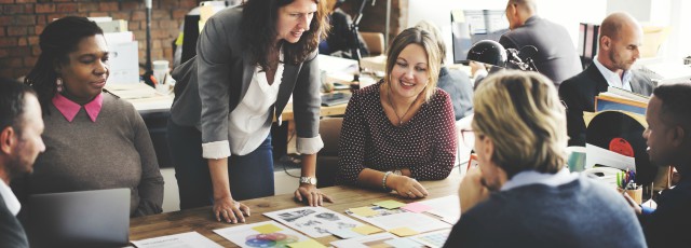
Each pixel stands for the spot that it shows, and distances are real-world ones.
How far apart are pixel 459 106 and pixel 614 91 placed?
1436 mm

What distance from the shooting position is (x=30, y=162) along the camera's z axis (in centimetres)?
156

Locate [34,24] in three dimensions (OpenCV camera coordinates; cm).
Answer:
(-254, -81, 650)

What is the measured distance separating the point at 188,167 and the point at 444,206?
32.3 inches

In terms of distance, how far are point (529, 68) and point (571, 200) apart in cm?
134

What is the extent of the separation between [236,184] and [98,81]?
543mm

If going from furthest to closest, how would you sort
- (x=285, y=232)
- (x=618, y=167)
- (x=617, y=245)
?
(x=618, y=167), (x=285, y=232), (x=617, y=245)

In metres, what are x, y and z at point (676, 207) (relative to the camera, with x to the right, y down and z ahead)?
(0.72, 0.18, 1.73)

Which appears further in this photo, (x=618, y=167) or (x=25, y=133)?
(x=618, y=167)

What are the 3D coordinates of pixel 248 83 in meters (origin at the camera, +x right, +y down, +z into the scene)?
(-0.28, -0.12, 2.33)

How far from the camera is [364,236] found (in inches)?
79.3

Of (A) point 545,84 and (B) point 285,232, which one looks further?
(B) point 285,232

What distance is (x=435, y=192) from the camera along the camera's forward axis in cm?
245

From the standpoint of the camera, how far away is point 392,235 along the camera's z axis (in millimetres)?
2031

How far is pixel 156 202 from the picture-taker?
2412 mm

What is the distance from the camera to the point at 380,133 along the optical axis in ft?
8.70

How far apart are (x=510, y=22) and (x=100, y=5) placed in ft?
11.6

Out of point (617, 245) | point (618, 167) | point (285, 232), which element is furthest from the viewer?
point (618, 167)

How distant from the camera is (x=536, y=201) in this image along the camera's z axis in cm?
135

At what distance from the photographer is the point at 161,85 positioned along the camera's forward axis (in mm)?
4340

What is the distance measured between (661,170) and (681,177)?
1.67 ft

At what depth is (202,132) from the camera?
231 cm

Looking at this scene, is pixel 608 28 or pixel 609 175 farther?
pixel 608 28
